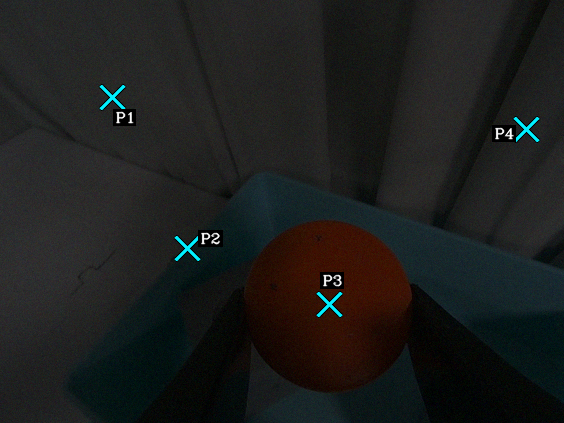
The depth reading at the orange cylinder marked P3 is 8.6 centimeters.
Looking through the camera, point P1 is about 39.7 centimeters away.
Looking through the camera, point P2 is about 28.0 centimeters away.
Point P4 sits 20.5 centimeters from the camera.
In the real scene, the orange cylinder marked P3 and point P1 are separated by 40.3 centimeters, point to point.
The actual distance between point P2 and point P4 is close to 24.5 centimeters.
